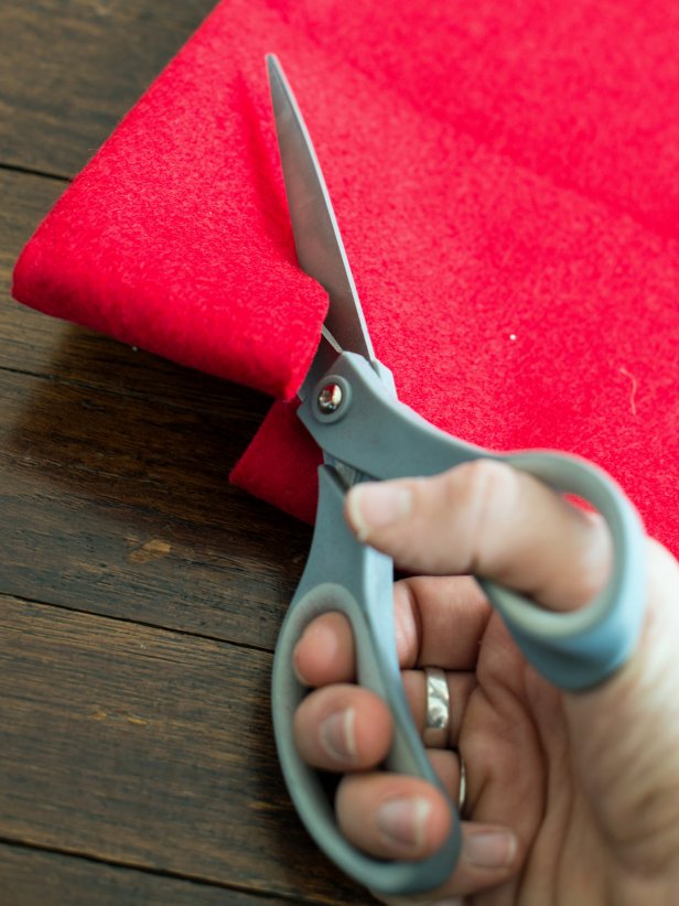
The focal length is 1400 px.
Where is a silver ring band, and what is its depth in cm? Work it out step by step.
Location: (437, 709)
Edges: (435, 667), (438, 747)
Size in the image = √((438 - 435)² + (747 - 667)²) = 80 px
Actual size ≈ 1.9 cm
Depth = focal length · actual size / size in the image = 1400 · 1.9 / 80 = 33.2 cm
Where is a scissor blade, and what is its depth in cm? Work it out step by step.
Location: (315, 219)
Edges: (269, 54), (355, 352)
Size in the image = √((355 - 269)² + (352 - 54)²) = 310 px
Actual size ≈ 8.0 cm
Depth = focal length · actual size / size in the image = 1400 · 8.0 / 310 = 36.1 cm
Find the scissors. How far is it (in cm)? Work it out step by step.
Location: (366, 571)
Edges: (273, 62), (452, 869)
Size in the image = √((452 - 273)² + (869 - 62)²) = 827 px
Actual size ≈ 18.5 cm
Depth = focal length · actual size / size in the image = 1400 · 18.5 / 827 = 31.3 cm
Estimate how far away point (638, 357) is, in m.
0.384
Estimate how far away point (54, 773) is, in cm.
32.1
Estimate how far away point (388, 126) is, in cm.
40.9
